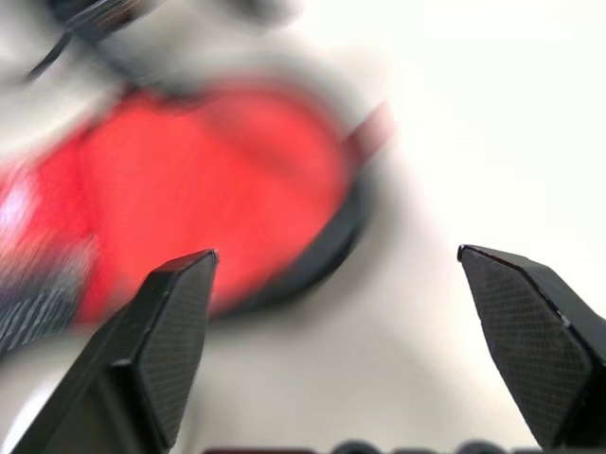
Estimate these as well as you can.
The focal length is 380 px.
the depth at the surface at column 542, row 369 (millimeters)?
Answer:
69 millimeters
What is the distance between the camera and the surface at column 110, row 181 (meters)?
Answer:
0.211 meters
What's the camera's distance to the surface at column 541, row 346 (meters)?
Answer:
0.070 meters
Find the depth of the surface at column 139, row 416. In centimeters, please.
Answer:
6.2 centimeters
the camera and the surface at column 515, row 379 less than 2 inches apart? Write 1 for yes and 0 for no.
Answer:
0
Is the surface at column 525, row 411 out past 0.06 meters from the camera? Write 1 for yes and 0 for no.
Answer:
1
